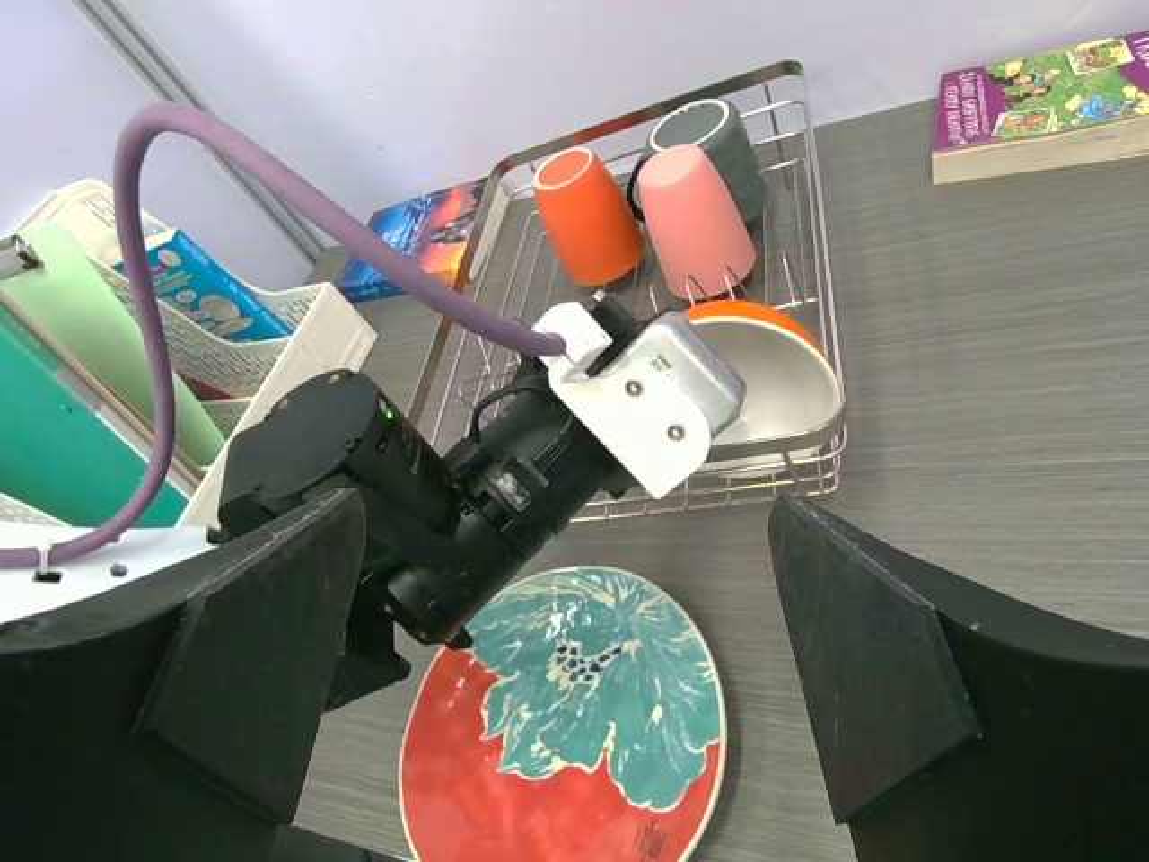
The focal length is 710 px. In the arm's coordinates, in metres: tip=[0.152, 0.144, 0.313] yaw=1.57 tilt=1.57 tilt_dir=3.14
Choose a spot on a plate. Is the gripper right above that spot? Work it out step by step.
Plate: at (564, 740)
Spot straight below the gripper: (821, 807)
Error right in the picture ~ -0.144 m
Error up in the picture ~ 0.049 m
Picture right, in the arm's axes = (cos(yaw), sin(yaw)) = (cos(1.57), sin(1.57)) = (0.001, 1.000)
Picture up, in the arm's axes = (-sin(yaw), cos(yaw)) = (-1.000, 0.001)
Move = error right * picture right + error up * picture up = -0.144 * (0.001, 1.000) + 0.049 * (-1.000, 0.001) = (-0.049, -0.144) m
Goal = tip + move = (0.152, 0.144) + (-0.049, -0.144) = (0.103, 0.000) m
Length of the move = sqrt((-0.049)**2 + (-0.144)**2) = 0.152 m
Lined up (within 0.02 m)? 0.152 >= 0.02, so no
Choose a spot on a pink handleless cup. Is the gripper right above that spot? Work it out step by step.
Pink handleless cup: at (704, 246)
Spot straight below the gripper: (821, 807)
Error right in the picture ~ 0.005 m (measured in the arm's xy plane; from this camera angle, the point appears left of the landing spot)
Error up in the picture ~ 0.381 m
Picture right, in the arm's axes = (cos(yaw), sin(yaw)) = (cos(1.57), sin(1.57)) = (0.001, 1.000)
Picture up, in the arm's axes = (-sin(yaw), cos(yaw)) = (-1.000, 0.001)
Move = error right * picture right + error up * picture up = 0.005 * (0.001, 1.000) + 0.381 * (-1.000, 0.001) = (-0.381, 0.005) m
Goal = tip + move = (0.152, 0.144) + (-0.381, 0.005) = (-0.229, 0.149) m
Length of the move = sqrt((-0.381)**2 + 0.005**2) = 0.381 m
Lined up (within 0.02 m)? 0.381 >= 0.02, so no
